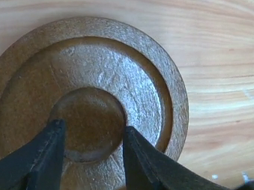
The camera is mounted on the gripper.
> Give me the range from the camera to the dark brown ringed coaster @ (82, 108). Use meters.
About 0.142 meters
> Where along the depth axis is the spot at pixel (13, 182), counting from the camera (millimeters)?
About 68 millimeters
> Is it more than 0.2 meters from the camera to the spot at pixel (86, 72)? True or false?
False
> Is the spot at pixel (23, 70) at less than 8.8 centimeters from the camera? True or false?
False
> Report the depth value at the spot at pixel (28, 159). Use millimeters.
About 90 millimeters
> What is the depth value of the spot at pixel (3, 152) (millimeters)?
About 138 millimeters
